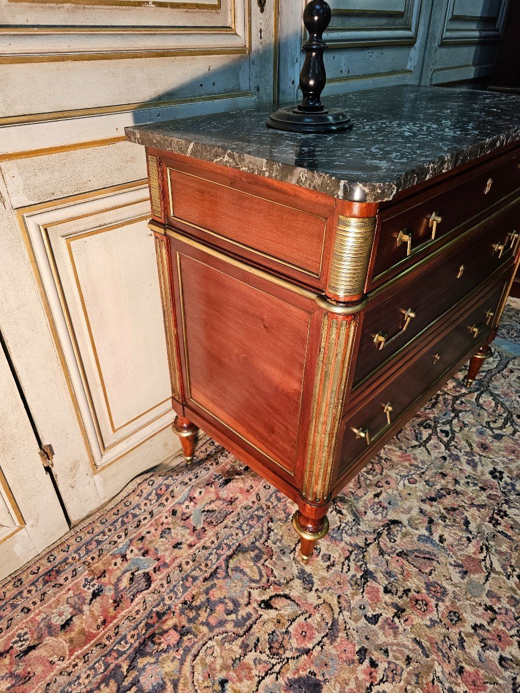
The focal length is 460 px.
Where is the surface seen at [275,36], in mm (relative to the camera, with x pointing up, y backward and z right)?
(1024, -1524, 50)

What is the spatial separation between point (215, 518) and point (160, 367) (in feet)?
1.90

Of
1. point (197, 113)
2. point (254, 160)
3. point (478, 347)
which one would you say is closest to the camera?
point (254, 160)

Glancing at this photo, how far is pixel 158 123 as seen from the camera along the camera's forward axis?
1.24 m

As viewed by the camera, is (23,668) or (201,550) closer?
(23,668)

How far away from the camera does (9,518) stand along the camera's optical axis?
1408 mm

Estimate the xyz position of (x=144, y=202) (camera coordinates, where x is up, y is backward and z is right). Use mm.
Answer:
(439, -1406, -352)

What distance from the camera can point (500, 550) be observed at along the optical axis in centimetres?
156

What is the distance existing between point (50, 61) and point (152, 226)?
447 mm

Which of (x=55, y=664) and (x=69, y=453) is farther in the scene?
(x=69, y=453)

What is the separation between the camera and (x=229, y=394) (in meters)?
1.43

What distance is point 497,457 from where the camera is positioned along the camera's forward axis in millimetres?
1914

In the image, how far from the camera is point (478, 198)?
132cm

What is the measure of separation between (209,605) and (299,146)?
1.29m

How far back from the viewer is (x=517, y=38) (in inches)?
101

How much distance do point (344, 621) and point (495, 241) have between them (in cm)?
136

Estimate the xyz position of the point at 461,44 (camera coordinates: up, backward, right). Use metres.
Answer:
(1.66, -2.53, 1.10)

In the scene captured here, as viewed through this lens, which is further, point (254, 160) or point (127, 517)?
point (127, 517)

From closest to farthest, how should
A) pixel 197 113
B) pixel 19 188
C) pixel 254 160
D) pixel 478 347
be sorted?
pixel 254 160 → pixel 19 188 → pixel 197 113 → pixel 478 347

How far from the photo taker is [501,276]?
1.89m

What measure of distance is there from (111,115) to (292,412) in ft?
3.02

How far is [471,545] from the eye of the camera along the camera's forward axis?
1572 mm

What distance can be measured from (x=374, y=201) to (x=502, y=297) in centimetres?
152
